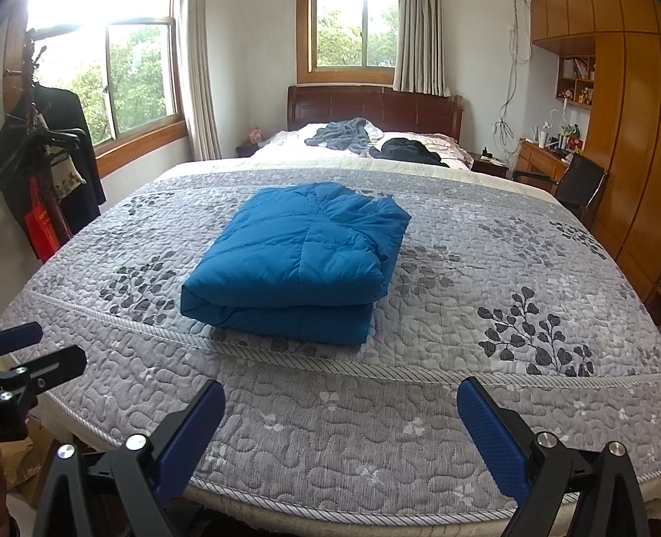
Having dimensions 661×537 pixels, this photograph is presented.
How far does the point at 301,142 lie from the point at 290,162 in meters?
1.761

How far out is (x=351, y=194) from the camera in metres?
0.439

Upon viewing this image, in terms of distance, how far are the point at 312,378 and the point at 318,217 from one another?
19.3 centimetres

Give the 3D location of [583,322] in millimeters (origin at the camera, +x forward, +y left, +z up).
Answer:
(326, -403, -74)

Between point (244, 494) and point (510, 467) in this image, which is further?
point (244, 494)

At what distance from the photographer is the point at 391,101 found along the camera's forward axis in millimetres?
2566

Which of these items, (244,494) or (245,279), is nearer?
(244,494)

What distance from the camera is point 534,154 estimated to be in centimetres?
215.7

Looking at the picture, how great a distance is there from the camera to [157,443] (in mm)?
62

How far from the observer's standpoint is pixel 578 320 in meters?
0.333

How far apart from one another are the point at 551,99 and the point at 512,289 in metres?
3.335

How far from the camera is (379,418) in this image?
253 mm

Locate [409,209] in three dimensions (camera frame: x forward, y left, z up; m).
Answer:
(0.607, -0.169, 0.131)

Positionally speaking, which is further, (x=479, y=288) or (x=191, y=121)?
(x=191, y=121)

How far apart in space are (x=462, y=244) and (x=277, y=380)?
40.1 centimetres

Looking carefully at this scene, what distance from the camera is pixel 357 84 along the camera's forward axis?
2.602 metres

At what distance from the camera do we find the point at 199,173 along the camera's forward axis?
905 millimetres

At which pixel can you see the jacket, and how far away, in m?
(303, 258), 0.290 m
